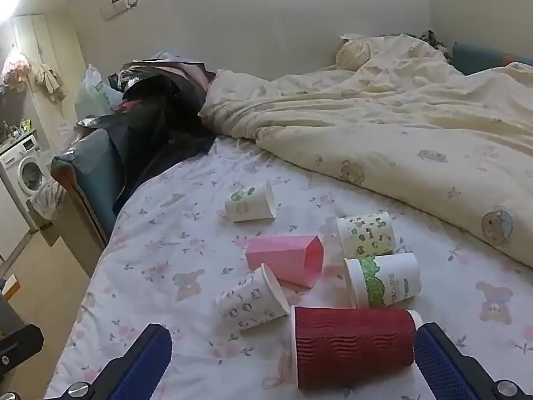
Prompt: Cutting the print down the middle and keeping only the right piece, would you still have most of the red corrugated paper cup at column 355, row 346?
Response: Yes

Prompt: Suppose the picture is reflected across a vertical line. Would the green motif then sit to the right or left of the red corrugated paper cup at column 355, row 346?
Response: Right

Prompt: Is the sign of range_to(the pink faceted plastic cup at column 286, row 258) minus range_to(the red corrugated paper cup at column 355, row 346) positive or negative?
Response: Positive

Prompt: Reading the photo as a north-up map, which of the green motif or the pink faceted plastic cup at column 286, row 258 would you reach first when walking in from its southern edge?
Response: The pink faceted plastic cup

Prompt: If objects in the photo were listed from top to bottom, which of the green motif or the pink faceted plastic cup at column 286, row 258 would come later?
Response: The pink faceted plastic cup

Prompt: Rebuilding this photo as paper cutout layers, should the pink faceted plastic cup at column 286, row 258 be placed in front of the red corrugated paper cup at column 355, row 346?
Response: No

